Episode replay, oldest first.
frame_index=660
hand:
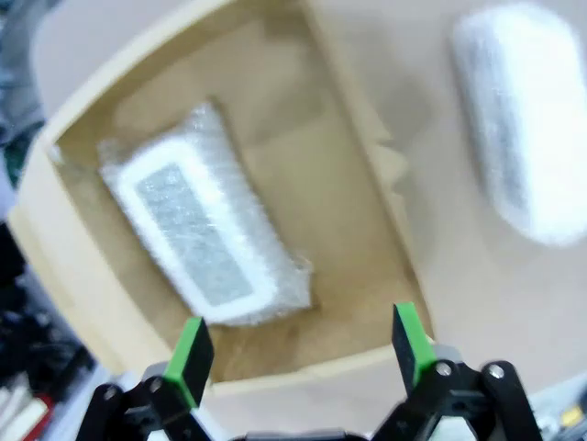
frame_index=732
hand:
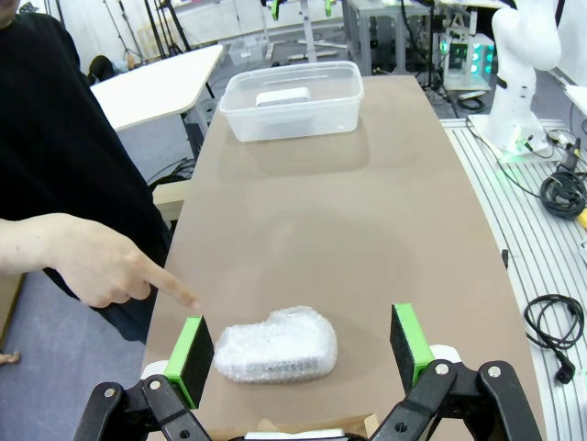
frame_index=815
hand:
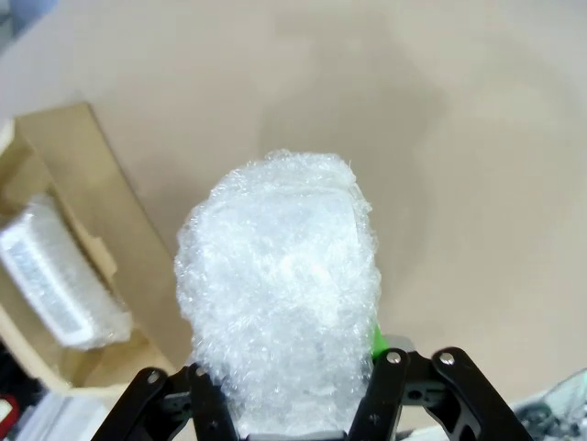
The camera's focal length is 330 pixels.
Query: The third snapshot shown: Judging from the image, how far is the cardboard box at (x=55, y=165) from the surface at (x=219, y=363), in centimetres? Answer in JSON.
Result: {"answer_cm": 18.7}
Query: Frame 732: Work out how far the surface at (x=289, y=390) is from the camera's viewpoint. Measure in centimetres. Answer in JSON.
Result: {"answer_cm": 41.7}
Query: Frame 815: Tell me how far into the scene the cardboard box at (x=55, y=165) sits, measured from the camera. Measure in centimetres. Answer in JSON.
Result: {"answer_cm": 18.4}
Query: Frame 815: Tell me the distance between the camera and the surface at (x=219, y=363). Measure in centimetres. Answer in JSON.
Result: {"answer_cm": 9.6}
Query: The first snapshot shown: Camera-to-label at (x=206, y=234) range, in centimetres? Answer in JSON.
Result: {"answer_cm": 21.8}
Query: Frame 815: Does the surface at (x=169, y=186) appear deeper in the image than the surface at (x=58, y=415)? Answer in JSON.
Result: {"answer": false}
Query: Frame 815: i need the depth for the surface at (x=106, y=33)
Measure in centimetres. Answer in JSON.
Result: {"answer_cm": 21.0}
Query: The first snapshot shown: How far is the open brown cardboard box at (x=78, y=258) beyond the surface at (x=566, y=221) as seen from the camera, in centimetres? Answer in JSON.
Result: {"answer_cm": 6.4}
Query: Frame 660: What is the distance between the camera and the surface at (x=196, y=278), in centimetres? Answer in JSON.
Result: {"answer_cm": 23.3}
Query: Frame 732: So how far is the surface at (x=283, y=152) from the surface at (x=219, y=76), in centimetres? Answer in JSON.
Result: {"answer_cm": 297.5}
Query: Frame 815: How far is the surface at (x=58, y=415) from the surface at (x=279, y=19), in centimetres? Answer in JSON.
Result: {"answer_cm": 178.5}
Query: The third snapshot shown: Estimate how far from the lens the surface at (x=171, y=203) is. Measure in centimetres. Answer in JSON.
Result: {"answer_cm": 26.9}
